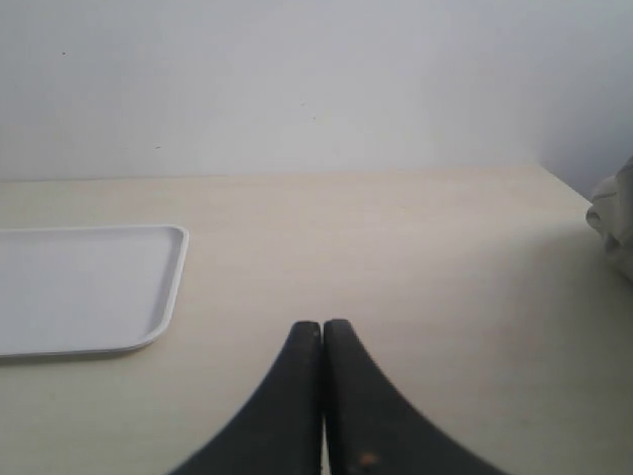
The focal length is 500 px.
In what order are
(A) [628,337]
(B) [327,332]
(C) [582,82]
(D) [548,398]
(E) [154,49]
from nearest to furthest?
(B) [327,332] → (D) [548,398] → (A) [628,337] → (E) [154,49] → (C) [582,82]

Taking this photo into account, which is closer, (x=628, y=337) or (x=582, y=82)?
(x=628, y=337)

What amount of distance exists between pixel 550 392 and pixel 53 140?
2.094 feet

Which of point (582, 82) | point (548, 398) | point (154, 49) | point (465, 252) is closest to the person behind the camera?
point (548, 398)

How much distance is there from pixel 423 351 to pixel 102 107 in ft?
1.66

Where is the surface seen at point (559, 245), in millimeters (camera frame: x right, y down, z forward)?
(262, 8, 546)

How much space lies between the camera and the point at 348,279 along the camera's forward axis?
1.581ft

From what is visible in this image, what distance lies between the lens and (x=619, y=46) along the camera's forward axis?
0.67 m

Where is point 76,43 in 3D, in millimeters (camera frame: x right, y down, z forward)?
(-290, -235, 600)

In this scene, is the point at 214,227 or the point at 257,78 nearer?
the point at 214,227

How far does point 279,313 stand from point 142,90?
1.232 feet

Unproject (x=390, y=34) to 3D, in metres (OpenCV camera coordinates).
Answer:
(0.093, -0.258, 0.628)

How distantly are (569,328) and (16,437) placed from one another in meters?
0.42

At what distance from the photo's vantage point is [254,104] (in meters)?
0.66

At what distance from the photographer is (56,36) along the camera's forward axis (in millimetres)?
594

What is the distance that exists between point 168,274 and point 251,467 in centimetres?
43.8

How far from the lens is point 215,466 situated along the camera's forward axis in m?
0.07

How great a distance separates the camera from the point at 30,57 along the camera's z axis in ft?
1.98

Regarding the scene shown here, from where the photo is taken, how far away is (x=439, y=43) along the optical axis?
2.102 ft

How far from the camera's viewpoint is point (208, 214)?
0.59 m

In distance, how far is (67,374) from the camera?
1.226ft

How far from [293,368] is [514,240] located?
0.51m

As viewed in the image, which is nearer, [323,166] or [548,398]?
[548,398]
